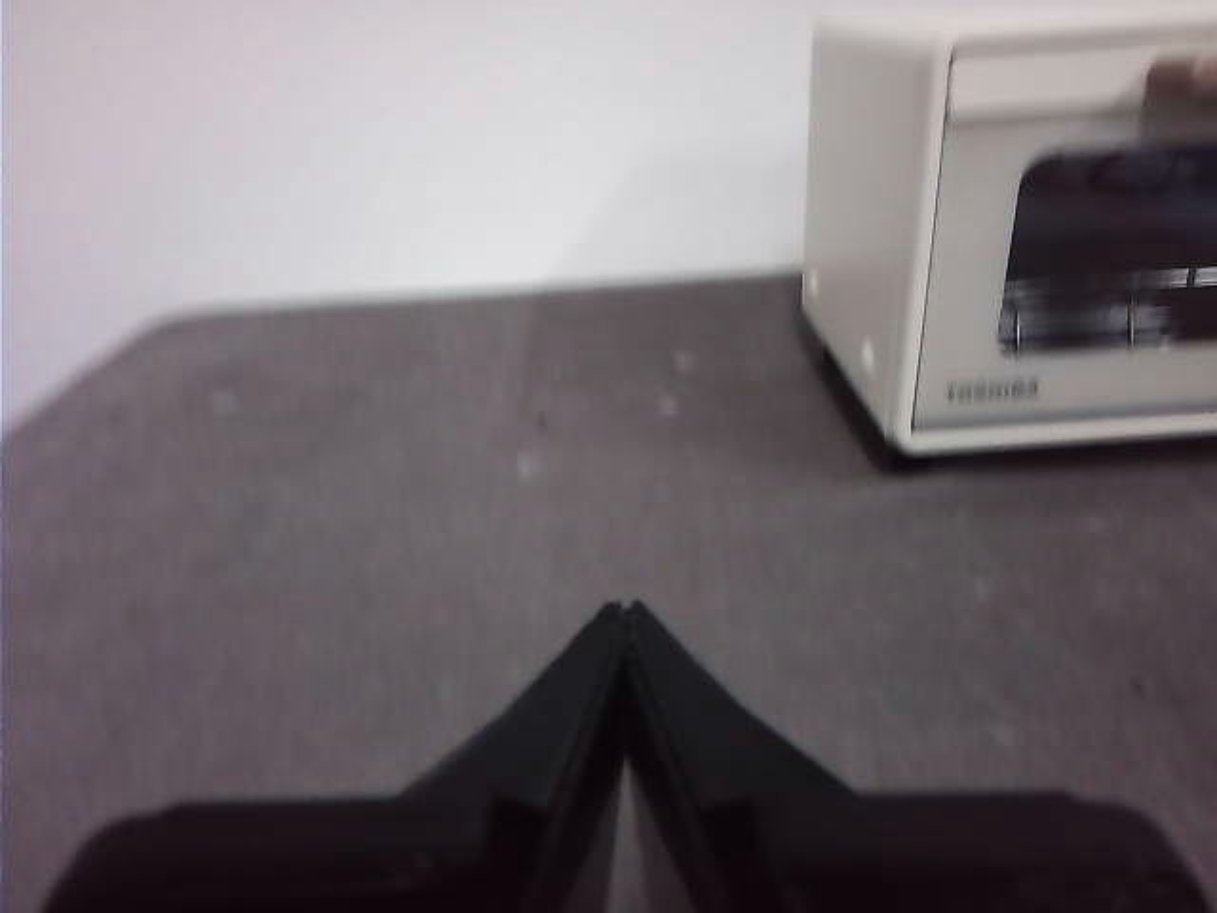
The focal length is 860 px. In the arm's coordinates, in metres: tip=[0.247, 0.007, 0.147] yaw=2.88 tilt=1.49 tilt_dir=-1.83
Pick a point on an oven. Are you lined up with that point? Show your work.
Oven: at (1027, 227)
Where the gripper would land if it went straight down: below the image
Offset right in the image: about 0.163 m
Offset up in the image: about 0.258 m
Image right, in the arm's axes = (cos(yaw), sin(yaw)) = (cos(2.88), sin(2.88)) = (-0.966, 0.259)
Image up, in the arm's axes = (-sin(yaw), cos(yaw)) = (-0.259, -0.966)
Move = offset right * image right + offset up * image up = 0.163 * (-0.966, 0.259) + 0.258 * (-0.259, -0.966) = (-0.224, -0.207) m
New position = tip + move = (0.247, 0.007) + (-0.224, -0.207) = (0.023, -0.200) m
Length of the move = sqrt((-0.224)^2 + (-0.207)^2) = 0.305 m
Lined up (within 0.02 m)? 0.305 >= 0.02, so no
